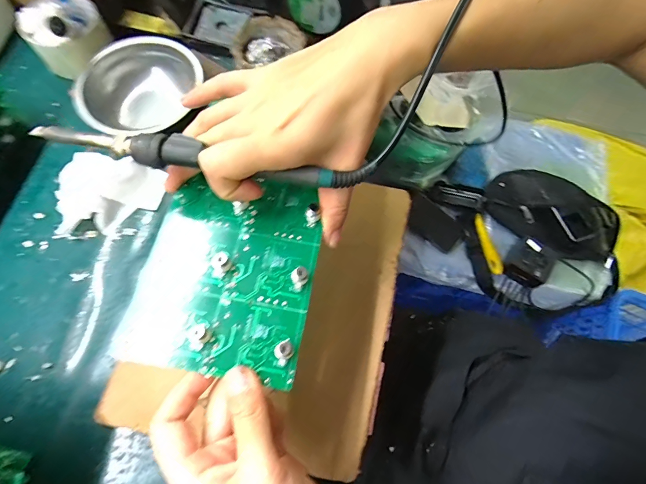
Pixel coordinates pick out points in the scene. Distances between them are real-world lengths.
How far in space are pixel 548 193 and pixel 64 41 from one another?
87.3 centimetres

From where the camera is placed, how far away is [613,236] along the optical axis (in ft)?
2.50

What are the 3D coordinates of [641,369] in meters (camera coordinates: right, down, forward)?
(0.195, 0.078, 0.211)

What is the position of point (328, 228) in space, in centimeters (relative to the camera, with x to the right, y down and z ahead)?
(0.4, -0.9, 23.2)

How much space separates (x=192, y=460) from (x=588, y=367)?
0.26 meters

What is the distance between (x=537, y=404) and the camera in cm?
27.4

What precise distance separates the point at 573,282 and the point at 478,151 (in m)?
0.34

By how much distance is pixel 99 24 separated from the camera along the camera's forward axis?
0.41 meters

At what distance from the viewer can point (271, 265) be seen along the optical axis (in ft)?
0.73

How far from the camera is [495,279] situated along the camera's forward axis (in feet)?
2.40

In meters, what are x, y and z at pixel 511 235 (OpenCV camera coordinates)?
(0.412, -0.013, 0.751)

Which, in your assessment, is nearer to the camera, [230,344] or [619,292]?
[230,344]

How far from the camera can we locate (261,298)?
0.706 feet

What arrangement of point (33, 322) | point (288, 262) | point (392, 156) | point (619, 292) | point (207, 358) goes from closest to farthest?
point (207, 358), point (288, 262), point (33, 322), point (392, 156), point (619, 292)

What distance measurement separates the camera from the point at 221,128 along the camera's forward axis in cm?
21.2

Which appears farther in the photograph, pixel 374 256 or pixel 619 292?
pixel 619 292

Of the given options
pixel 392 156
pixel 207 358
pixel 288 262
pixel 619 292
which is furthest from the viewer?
pixel 619 292

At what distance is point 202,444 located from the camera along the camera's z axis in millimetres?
195

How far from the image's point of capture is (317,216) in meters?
0.23

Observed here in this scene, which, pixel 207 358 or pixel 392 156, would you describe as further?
pixel 392 156

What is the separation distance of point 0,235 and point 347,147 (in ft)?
1.21

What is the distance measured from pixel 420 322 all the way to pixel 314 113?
428 mm

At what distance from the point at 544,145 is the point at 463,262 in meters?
0.41
